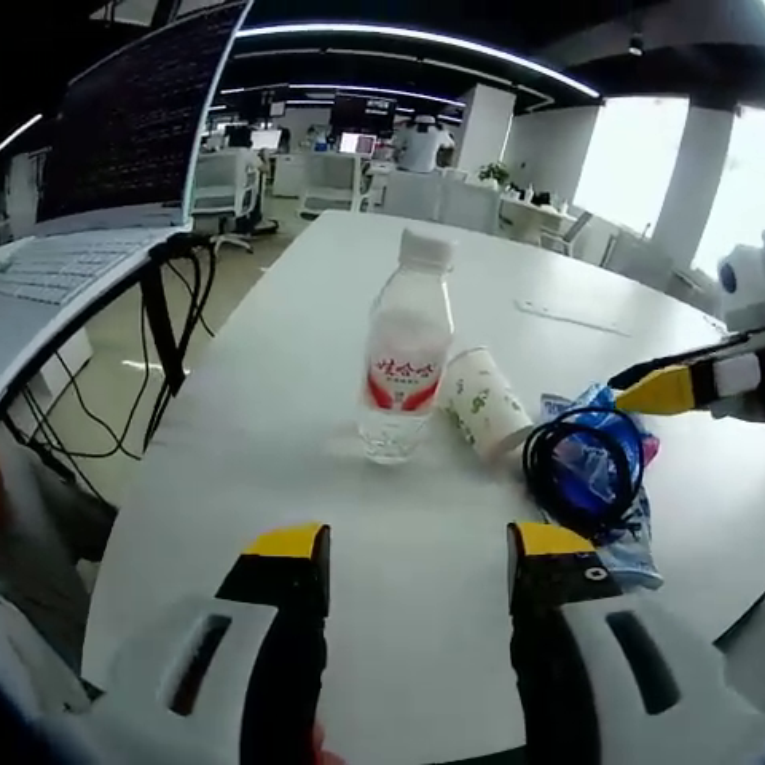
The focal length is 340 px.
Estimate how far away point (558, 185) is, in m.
4.114
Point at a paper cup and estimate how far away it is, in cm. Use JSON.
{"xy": [478, 397], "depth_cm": 26.7}
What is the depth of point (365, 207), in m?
2.536
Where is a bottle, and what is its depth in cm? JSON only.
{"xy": [411, 314], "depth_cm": 18.7}
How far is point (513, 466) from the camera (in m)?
0.288
